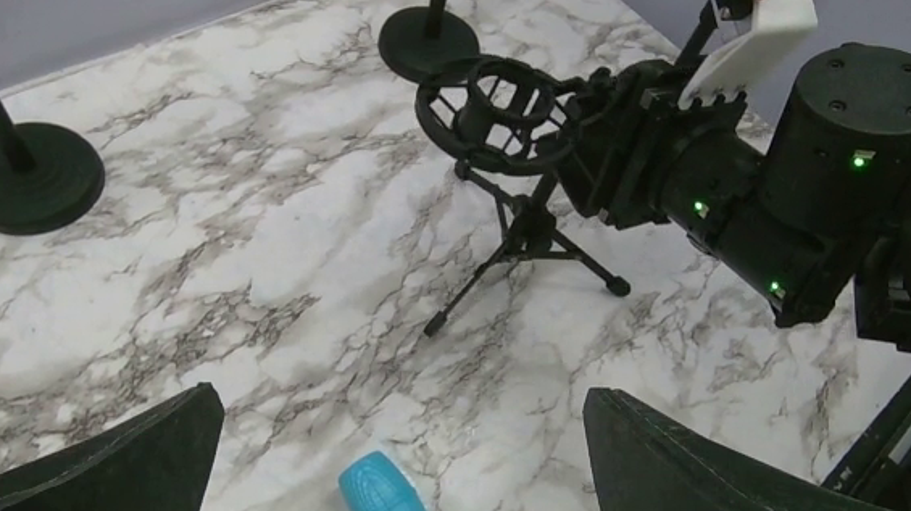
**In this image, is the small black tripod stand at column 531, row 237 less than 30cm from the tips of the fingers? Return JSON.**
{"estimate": false}

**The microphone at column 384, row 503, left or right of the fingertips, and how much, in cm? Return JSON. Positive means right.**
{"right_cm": -2.5}

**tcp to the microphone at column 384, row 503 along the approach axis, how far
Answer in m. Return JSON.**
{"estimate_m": 0.094}

